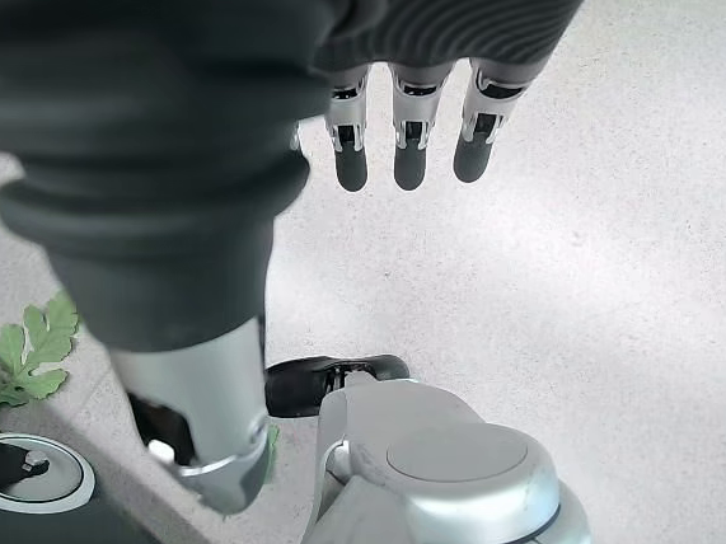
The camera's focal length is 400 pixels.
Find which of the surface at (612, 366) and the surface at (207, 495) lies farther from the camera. The surface at (612, 366)
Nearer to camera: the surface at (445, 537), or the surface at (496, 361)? The surface at (445, 537)
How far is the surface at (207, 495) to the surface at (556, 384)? About 48.6 cm
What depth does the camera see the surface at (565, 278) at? About 51.4 cm
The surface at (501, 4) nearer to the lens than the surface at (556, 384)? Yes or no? Yes
